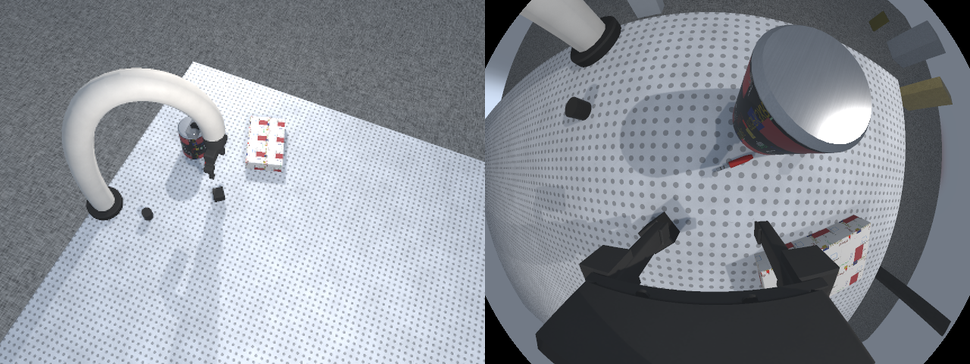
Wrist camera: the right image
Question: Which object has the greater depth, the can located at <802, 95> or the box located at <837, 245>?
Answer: Of the two, the can located at <802, 95> and the box located at <837, 245>, the farther is the box.

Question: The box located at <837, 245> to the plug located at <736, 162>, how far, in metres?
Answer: A straight line from the box located at <837, 245> to the plug located at <736, 162> would be 0.150 metres long.

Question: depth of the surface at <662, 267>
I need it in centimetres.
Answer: The z-distance from the camera to the surface at <662, 267> is 18.5 centimetres.

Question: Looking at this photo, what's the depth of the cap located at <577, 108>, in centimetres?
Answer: The cap located at <577, 108> is at a depth of 12.6 centimetres.

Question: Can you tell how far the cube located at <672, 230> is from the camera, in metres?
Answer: Relative to the camera, the cube located at <672, 230> sits at a depth of 0.164 metres.

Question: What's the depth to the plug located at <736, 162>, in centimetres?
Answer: The distance from the camera to the plug located at <736, 162> is 16.4 centimetres.

